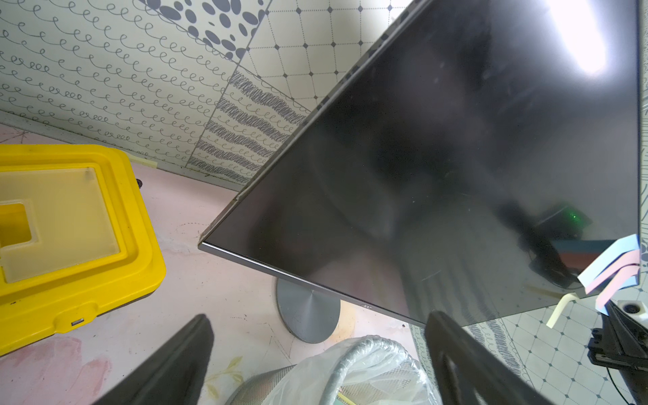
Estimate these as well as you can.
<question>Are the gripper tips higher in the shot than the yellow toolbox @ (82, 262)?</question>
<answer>No</answer>
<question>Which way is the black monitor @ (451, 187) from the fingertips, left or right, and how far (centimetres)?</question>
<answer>Right by 11.9 centimetres</answer>
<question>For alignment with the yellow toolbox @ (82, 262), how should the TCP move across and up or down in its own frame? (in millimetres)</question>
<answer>Left by 215 millimetres; down by 53 millimetres</answer>
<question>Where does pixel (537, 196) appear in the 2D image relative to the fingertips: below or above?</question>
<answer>Above</answer>
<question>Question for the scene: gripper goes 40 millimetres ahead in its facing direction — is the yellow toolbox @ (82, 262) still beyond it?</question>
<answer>Yes</answer>
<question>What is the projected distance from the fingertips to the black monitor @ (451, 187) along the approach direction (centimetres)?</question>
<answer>12.5 centimetres</answer>
